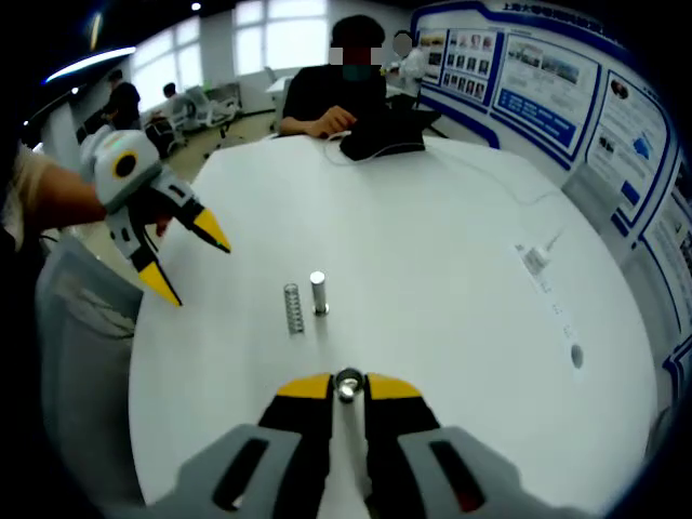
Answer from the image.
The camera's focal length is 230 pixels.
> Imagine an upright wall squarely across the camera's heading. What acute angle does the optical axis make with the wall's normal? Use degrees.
50 deg
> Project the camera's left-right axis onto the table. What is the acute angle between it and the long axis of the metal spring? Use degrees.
76 deg
